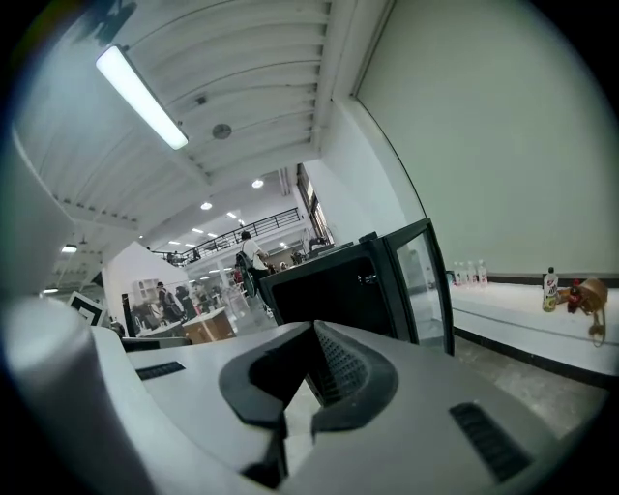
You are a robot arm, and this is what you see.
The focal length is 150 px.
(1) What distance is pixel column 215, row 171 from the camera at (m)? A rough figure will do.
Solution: About 2.15 meters.
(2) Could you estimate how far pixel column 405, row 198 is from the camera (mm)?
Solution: That's 1149 millimeters.
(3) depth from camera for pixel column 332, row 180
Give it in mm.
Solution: Around 2379 millimeters.
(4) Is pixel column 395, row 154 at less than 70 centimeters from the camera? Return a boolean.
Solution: false
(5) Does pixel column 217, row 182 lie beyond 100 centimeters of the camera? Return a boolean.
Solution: true
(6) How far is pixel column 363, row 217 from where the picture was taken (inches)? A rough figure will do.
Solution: Looks like 73 inches.
